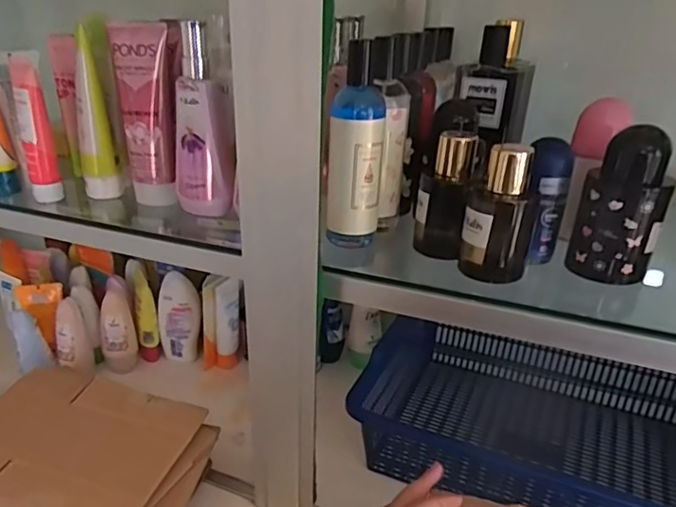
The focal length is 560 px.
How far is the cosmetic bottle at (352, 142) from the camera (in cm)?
41.8
